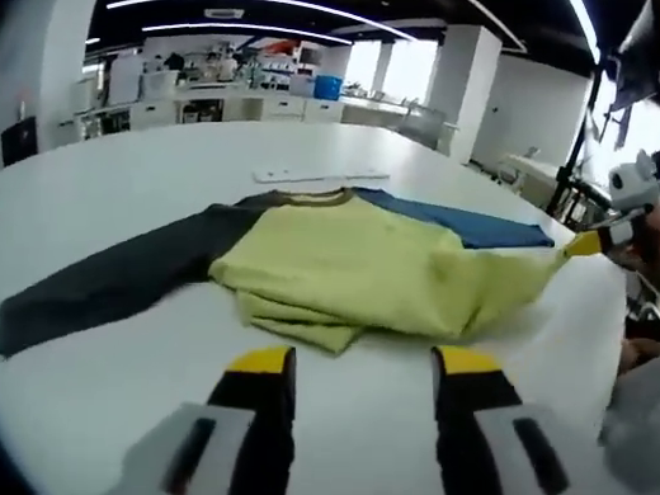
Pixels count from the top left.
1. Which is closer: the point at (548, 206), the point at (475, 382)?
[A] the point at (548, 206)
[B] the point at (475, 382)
B
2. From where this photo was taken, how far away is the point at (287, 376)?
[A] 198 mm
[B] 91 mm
B
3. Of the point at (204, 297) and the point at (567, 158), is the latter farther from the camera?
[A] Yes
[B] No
A
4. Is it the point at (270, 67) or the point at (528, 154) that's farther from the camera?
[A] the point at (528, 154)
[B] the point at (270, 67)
B
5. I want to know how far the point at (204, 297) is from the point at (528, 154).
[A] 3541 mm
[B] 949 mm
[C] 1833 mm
A
